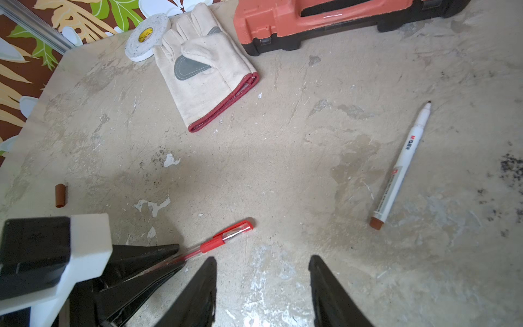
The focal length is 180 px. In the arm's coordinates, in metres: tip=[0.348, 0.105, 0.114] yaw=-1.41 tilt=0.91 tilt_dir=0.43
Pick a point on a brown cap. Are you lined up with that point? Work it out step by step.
Brown cap: at (376, 223)
Spot straight below the gripper: (294, 258)
Error right in the picture ≈ 0.077 m
Error up in the picture ≈ 0.029 m
Picture right, in the arm's axes = (cos(yaw), sin(yaw)) = (cos(-1.41), sin(-1.41)) = (0.160, -0.987)
Picture up, in the arm's axes = (-sin(yaw), cos(yaw)) = (0.987, 0.160)
Move = error right * picture right + error up * picture up = 0.077 * (0.160, -0.987) + 0.029 * (0.987, 0.160) = (0.041, -0.071) m
New position = tip + move = (0.348, 0.105) + (0.041, -0.071) = (0.389, 0.034) m
Length of the move = sqrt(0.041^2 + (-0.071)^2) = 0.082 m
Lined up (within 0.02 m)? 0.082 >= 0.02, so no
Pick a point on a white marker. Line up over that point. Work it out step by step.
White marker: at (400, 168)
Spot straight below the gripper: (294, 258)
Error right in the picture ≈ 0.105 m
Error up in the picture ≈ 0.074 m
Picture right, in the arm's axes = (cos(yaw), sin(yaw)) = (cos(-1.41), sin(-1.41)) = (0.160, -0.987)
Picture up, in the arm's axes = (-sin(yaw), cos(yaw)) = (0.987, 0.160)
Move = error right * picture right + error up * picture up = 0.105 * (0.160, -0.987) + 0.074 * (0.987, 0.160) = (0.090, -0.092) m
New position = tip + move = (0.348, 0.105) + (0.090, -0.092) = (0.438, 0.013) m
Length of the move = sqrt(0.090^2 + (-0.092)^2) = 0.129 m
Lined up already (within 0.02 m)? 0.129 >= 0.02, so no
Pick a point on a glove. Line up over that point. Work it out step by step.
Glove: at (209, 75)
Spot straight below the gripper: (294, 258)
Error right in the picture ≈ -0.114 m
Error up in the picture ≈ 0.241 m
Picture right, in the arm's axes = (cos(yaw), sin(yaw)) = (cos(-1.41), sin(-1.41)) = (0.160, -0.987)
Picture up, in the arm's axes = (-sin(yaw), cos(yaw)) = (0.987, 0.160)
Move = error right * picture right + error up * picture up = -0.114 * (0.160, -0.987) + 0.241 * (0.987, 0.160) = (0.220, 0.151) m
New position = tip + move = (0.348, 0.105) + (0.220, 0.151) = (0.568, 0.256) m
Length of the move = sqrt(0.220^2 + 0.151^2) = 0.267 m
Lined up already (within 0.02 m)? 0.267 >= 0.02, so no
